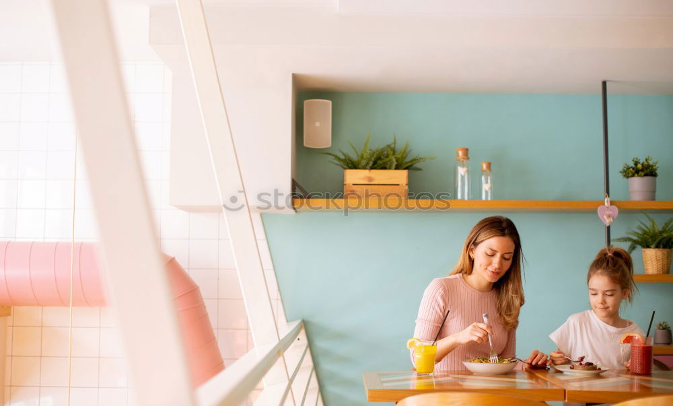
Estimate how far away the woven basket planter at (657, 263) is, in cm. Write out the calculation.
Endpoints: (642, 257), (672, 257)
Real span ≈ 15.7 cm
Span in pixels = 672 − 642 = 30 px
Focal length ≈ 590 px
Distance from the camera = focal length × real span ÷ span in pixels = 590 × 15.7 ÷ 30 = 308.8 cm
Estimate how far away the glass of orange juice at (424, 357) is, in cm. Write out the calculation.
Endpoints: (424, 341), (424, 374)
Real span ≈ 9.9 cm
Span in pixels = 374 − 341 = 33 px
Distance from the camera = focal length × real span ÷ span in pixels = 590 × 9.9 ÷ 33 = 177.0 cm
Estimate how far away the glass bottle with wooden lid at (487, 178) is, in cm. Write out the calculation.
Endpoints: (486, 161), (486, 200)
Real span ≈ 20.7 cm
Span in pixels = 200 − 161 = 39 px
Distance from the camera = focal length × real span ÷ span in pixels = 590 × 20.7 ÷ 39 = 313.2 cm
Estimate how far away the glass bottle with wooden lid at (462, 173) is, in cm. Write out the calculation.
Endpoints: (462, 147), (462, 199)
Real span ≈ 28.1 cm
Span in pixels = 199 − 147 = 52 px
Distance from the camera = focal length × real span ÷ span in pixels = 590 × 28.1 ÷ 52 = 318.8 cm
